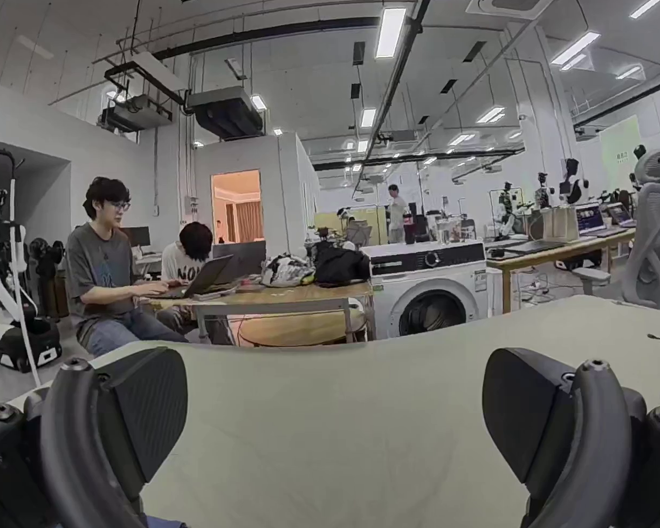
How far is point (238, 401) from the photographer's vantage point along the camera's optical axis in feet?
2.387

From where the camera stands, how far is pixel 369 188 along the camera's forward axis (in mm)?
8302

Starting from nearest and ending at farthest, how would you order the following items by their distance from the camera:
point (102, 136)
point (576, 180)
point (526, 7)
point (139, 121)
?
point (526, 7) < point (576, 180) < point (102, 136) < point (139, 121)

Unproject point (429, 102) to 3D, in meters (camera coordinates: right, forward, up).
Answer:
(3.143, 8.290, 4.912)

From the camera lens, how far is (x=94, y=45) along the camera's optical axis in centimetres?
394.7

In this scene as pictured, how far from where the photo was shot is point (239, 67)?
6.110 m

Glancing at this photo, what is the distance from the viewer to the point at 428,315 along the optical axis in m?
1.469

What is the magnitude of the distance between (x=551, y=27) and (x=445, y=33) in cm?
274.5

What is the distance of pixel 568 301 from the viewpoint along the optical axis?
107.2cm

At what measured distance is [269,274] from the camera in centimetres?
143.3

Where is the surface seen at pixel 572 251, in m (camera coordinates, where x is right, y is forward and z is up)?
(1.315, 1.339, 0.008)

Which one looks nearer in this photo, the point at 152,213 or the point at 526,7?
the point at 526,7

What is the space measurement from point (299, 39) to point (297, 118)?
2.826 meters

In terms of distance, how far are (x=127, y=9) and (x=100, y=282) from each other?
5.579 m

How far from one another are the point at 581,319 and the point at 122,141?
6.600 meters

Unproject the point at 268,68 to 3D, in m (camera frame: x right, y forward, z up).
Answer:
(-1.547, 6.397, 4.761)

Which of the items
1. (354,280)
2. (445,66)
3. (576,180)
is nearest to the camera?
(354,280)

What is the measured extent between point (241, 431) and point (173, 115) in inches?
256.61

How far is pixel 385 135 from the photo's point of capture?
316.08 inches

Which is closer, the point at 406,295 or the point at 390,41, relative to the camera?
the point at 406,295

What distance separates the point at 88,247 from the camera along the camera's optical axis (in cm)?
123.3

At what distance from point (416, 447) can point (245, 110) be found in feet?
18.552

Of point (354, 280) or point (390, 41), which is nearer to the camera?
point (354, 280)
